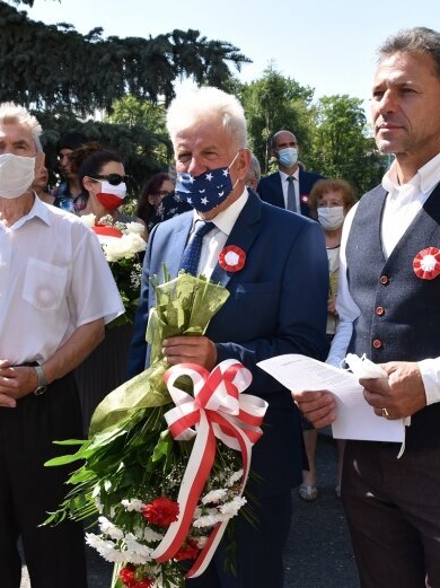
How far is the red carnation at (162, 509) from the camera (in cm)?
218.8
